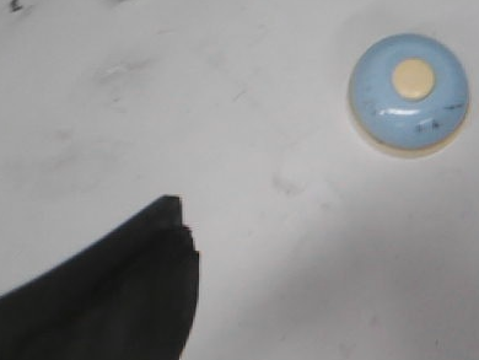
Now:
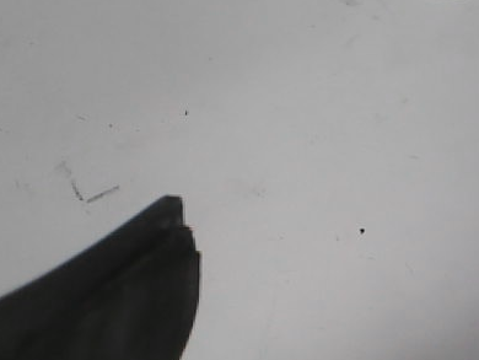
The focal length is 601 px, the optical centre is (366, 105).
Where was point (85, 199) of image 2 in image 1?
out of view
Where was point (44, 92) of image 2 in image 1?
out of view
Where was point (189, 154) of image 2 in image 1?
out of view
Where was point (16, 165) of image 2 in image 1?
out of view
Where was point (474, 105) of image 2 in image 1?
[458, 317]
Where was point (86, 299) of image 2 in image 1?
on the gripper
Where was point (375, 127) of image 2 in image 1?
out of view
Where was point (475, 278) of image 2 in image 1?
out of view
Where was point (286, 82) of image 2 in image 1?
[223, 326]
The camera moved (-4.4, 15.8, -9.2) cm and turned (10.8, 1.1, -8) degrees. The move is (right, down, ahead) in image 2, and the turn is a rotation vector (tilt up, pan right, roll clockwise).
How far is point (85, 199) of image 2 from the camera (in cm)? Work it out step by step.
In image 1: out of view, so can't triangulate
Depth by eye ≈ 31.3 cm
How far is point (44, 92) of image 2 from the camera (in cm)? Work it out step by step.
In image 1: out of view, so can't triangulate
Depth by eye ≈ 33.7 cm
